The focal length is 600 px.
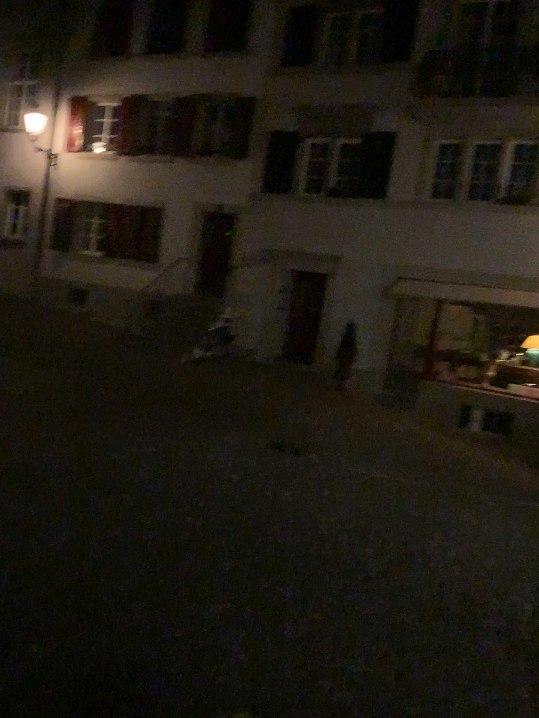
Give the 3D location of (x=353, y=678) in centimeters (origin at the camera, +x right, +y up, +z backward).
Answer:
(40, -156, -284)

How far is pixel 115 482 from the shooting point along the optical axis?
465cm

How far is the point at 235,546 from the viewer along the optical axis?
13.3 ft

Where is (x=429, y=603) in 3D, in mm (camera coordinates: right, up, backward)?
(1042, -1631, -3873)

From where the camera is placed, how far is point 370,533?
16.1ft

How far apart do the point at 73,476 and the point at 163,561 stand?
1.27 meters

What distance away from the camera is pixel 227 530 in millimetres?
4289

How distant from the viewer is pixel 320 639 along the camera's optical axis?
310 centimetres

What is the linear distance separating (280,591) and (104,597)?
106 cm

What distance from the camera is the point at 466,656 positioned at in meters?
3.28

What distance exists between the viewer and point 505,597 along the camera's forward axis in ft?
14.0

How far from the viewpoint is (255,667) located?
2764 millimetres

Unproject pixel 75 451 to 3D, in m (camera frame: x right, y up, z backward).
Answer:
(-1.60, -0.83, -4.97)

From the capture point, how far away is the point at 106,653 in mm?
2566
